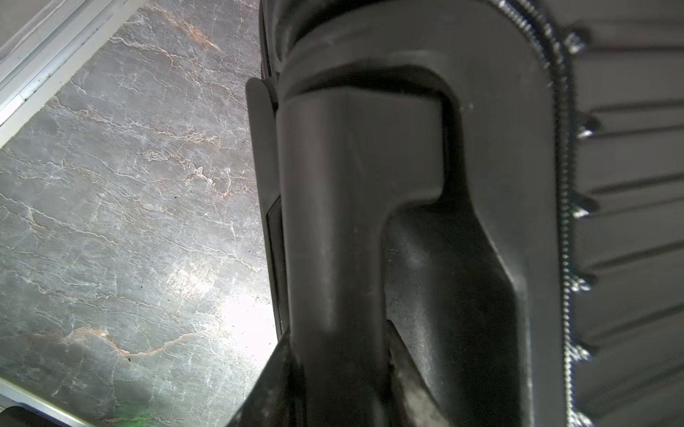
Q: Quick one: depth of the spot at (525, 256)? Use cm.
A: 6.4
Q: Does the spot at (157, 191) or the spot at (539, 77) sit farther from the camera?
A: spot at (157, 191)
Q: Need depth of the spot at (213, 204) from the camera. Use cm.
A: 24.1
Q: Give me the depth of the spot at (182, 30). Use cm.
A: 23.0
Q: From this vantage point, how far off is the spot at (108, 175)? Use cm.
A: 21.9
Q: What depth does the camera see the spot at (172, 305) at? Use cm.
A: 23.5
